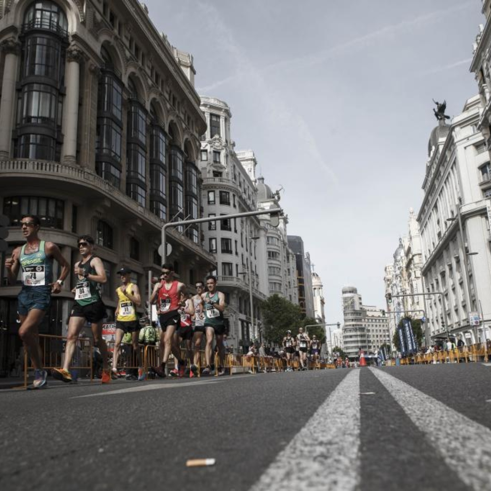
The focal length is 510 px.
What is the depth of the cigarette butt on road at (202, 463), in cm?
143.2
